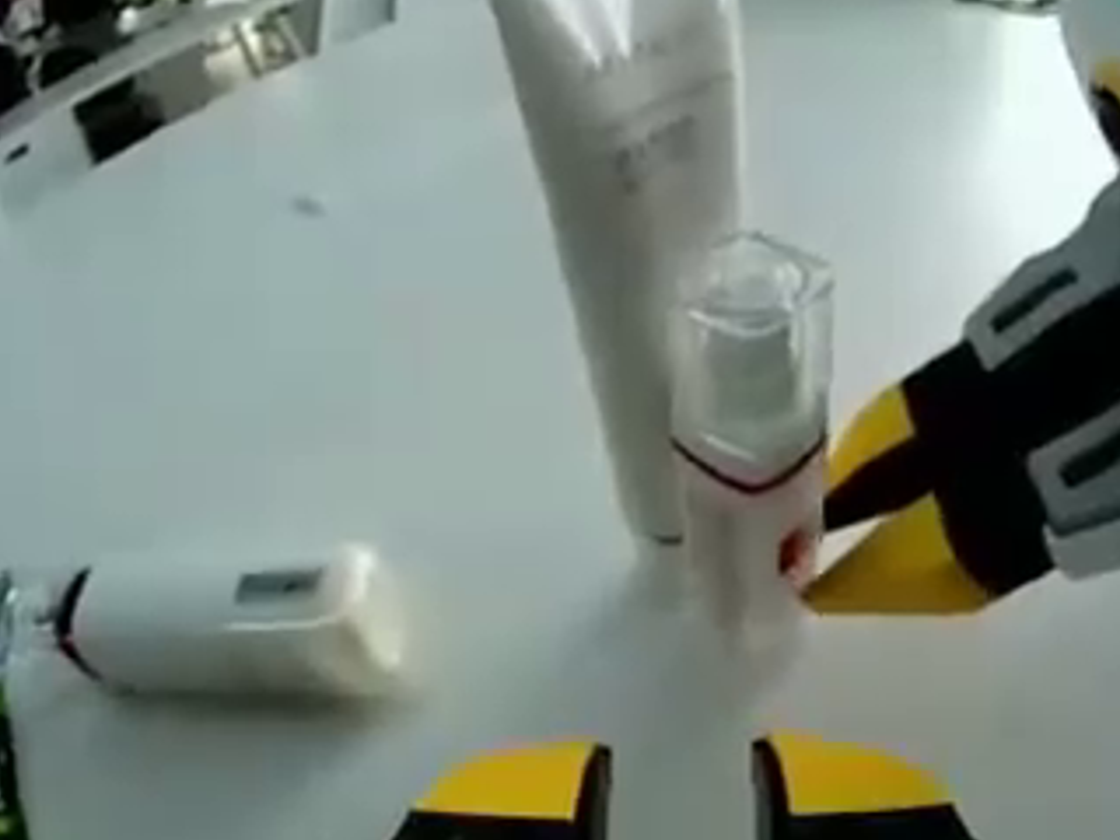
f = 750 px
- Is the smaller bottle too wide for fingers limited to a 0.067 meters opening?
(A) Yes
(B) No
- B
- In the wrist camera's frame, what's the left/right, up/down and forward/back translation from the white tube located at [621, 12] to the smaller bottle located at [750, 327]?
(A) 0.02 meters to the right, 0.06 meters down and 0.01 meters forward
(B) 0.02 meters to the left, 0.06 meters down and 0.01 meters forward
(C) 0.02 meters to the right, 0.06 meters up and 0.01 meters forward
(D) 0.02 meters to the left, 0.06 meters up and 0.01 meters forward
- A
